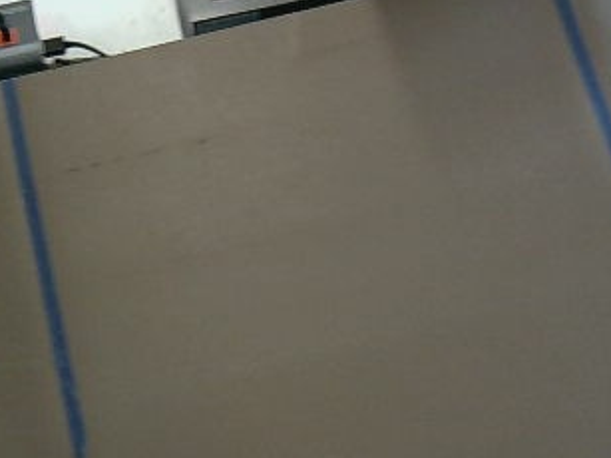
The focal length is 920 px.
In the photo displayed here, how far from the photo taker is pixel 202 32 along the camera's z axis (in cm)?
70.6

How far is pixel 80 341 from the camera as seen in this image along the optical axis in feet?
1.935

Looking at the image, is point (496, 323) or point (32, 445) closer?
point (32, 445)

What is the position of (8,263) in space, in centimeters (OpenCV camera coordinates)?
(-19.8, 2.3, 60.0)

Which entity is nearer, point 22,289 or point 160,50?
point 22,289

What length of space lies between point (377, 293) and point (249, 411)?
114 mm

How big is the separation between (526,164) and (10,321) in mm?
364

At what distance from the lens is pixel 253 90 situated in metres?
0.649

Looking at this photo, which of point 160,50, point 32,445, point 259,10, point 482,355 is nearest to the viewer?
point 32,445

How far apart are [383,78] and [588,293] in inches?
7.87

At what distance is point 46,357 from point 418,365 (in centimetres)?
24.2

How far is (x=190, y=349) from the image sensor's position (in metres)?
0.594

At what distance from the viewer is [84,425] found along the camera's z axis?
22.63 inches

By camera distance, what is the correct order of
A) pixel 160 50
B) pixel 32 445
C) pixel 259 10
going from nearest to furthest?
1. pixel 32 445
2. pixel 160 50
3. pixel 259 10

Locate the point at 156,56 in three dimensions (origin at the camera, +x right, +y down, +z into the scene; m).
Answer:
(-0.106, -0.123, 0.650)

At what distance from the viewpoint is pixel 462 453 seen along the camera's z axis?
592 millimetres

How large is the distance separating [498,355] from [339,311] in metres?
0.105

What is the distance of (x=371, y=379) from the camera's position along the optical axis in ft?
1.966

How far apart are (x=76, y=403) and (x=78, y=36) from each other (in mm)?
333

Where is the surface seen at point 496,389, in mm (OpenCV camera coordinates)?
(121, 103, 605)

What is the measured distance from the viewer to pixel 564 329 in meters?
0.621

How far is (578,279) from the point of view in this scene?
0.631 metres
